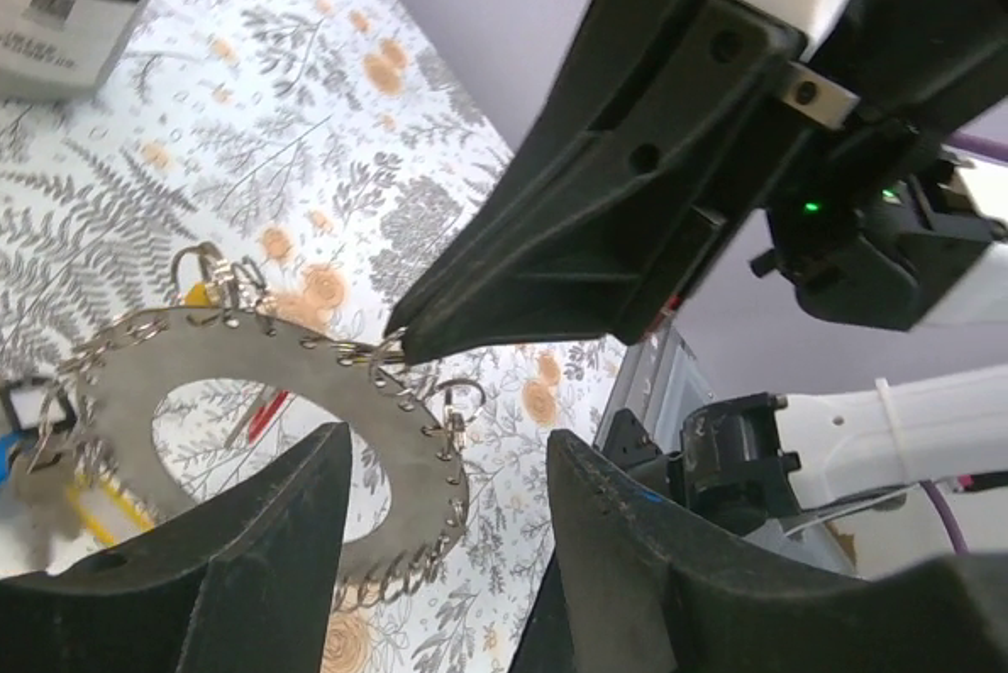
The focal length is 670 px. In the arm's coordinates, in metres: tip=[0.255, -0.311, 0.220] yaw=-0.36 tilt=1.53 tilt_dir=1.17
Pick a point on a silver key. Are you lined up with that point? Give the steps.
Silver key: pixel (43, 487)
Going straight down, the gripper lands at: (120, 615)
Error right in the picture ≈ -0.045 m
Error up in the picture ≈ 0.038 m
Picture right, in the arm's axes = (cos(yaw), sin(yaw)) = (cos(-0.36), sin(-0.36)) = (0.936, -0.352)
Picture up, in the arm's axes = (-sin(yaw), cos(yaw)) = (0.352, 0.936)
Move = error right * picture right + error up * picture up = -0.045 * (0.936, -0.352) + 0.038 * (0.352, 0.936) = (-0.029, 0.051) m
Goal = tip + move = (0.255, -0.311) + (-0.029, 0.051) = (0.226, -0.260) m
Distance to move = sqrt((-0.029)^2 + 0.051^2) = 0.059 m
Lined up (within 0.02 m)? 0.059 >= 0.02, so no
